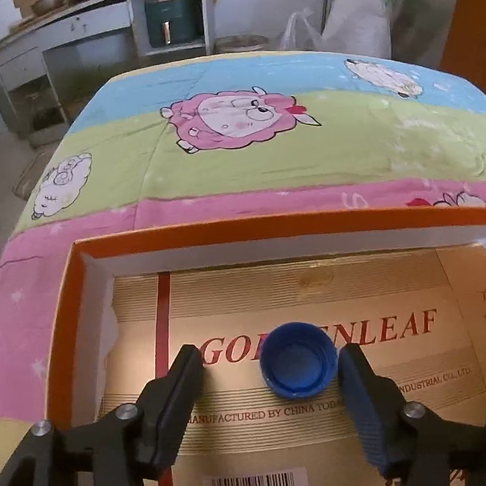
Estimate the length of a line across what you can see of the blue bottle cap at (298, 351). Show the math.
True size ≈ 3.0 cm
Edge pixels: (298, 322), (298, 399)
Apparent size = 399 − 322 = 77 px
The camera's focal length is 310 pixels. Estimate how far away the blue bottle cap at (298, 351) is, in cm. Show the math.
Depth = focal length × true size ÷ apparent size = 310 × 3.0 ÷ 77 = 12.1 cm
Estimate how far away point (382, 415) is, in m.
0.076
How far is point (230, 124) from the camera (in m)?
0.223
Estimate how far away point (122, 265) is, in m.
0.137
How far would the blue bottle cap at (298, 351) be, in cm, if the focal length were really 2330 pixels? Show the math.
Depth = focal length × true size ÷ apparent size = 2330 × 3.0 ÷ 77 = 90.8 cm
